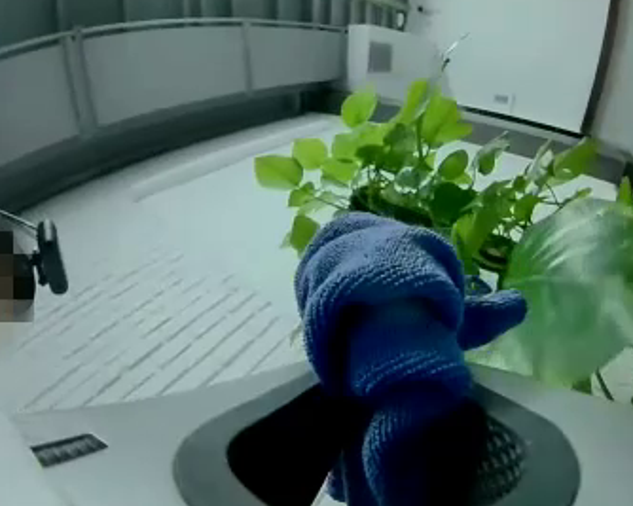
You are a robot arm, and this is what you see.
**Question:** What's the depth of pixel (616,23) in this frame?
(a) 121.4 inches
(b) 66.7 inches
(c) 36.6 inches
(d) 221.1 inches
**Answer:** (b) 66.7 inches

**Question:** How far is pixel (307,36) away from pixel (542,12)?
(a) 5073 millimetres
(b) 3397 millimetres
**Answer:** (b) 3397 millimetres

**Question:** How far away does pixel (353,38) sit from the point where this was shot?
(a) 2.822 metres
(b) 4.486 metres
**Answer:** (a) 2.822 metres

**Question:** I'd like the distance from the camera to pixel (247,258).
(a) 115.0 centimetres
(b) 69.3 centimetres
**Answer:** (a) 115.0 centimetres

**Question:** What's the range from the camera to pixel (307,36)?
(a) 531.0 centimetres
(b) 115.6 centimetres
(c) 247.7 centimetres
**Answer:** (c) 247.7 centimetres

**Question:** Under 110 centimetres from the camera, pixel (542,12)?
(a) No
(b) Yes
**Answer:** (a) No

